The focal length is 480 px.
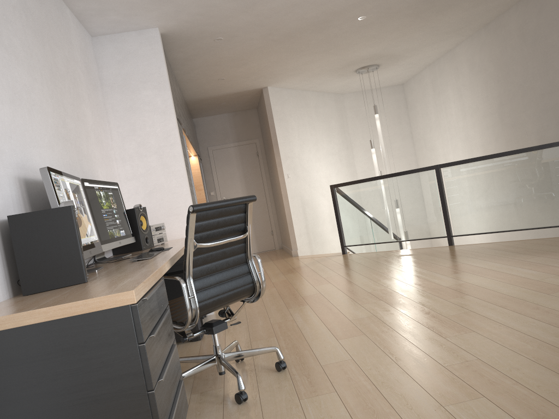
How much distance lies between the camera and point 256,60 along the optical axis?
6052 mm

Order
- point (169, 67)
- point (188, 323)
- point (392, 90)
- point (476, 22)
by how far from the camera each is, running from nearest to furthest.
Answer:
point (188, 323), point (169, 67), point (476, 22), point (392, 90)

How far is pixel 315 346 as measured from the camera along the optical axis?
3.02m

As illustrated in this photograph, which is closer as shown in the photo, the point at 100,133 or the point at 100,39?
the point at 100,133

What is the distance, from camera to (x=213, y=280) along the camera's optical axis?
2494 mm

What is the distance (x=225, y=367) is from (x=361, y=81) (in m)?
6.90

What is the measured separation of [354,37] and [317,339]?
13.3ft

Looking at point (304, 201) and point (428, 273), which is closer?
point (428, 273)

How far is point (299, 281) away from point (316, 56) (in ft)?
9.82

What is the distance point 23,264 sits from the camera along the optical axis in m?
1.93

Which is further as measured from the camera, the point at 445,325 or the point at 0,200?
the point at 445,325

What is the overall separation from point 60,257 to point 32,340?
0.56 meters

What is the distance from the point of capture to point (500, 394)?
6.44 feet

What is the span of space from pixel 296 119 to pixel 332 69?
114 centimetres

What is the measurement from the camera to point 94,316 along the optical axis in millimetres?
1492

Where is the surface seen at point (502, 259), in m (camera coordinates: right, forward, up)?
(2.10, 4.56, -0.47)

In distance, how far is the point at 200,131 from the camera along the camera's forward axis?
902 cm

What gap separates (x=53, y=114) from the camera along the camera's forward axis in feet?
9.56

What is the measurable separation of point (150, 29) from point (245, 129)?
470cm

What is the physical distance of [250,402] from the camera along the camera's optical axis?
7.70ft

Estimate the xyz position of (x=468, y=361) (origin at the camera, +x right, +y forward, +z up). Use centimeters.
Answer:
(92, 235, -74)

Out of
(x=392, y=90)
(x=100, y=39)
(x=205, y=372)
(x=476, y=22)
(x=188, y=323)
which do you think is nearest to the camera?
(x=188, y=323)

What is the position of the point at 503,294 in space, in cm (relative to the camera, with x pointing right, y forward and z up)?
(156, 338, -60)
